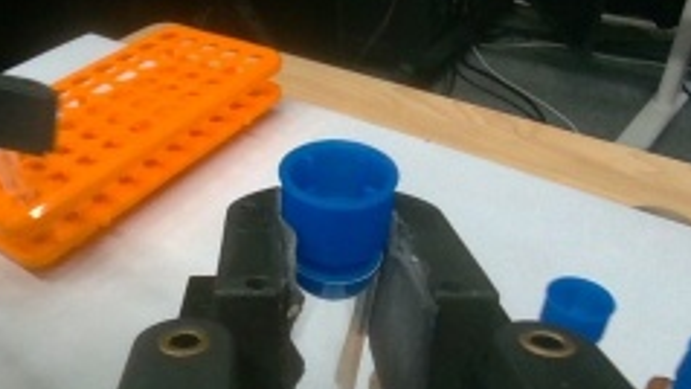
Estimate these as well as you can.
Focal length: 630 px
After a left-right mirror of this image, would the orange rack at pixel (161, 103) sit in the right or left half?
Right
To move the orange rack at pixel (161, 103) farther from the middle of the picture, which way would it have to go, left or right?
Left
